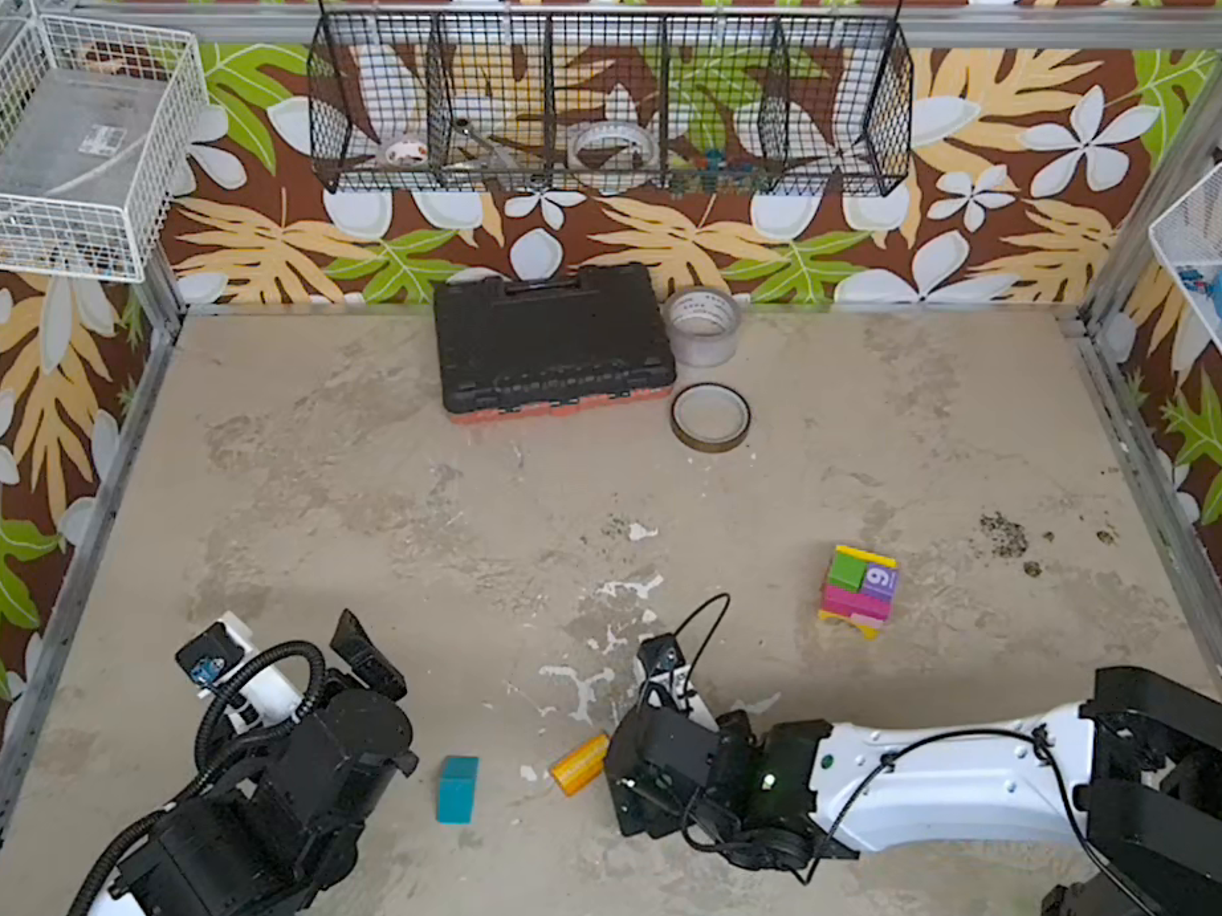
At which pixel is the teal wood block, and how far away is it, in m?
(459, 785), 0.862 m
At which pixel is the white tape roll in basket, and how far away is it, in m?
(607, 145), 1.007 m
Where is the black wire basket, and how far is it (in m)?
(439, 84), 0.984 m
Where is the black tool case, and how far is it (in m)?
(502, 345), 1.139 m
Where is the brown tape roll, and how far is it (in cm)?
(705, 416), 111.8 cm
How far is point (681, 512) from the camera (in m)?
1.063
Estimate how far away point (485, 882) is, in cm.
81.3
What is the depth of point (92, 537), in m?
1.072
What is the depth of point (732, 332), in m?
1.166
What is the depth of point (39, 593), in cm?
98.9
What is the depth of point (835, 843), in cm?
60.1
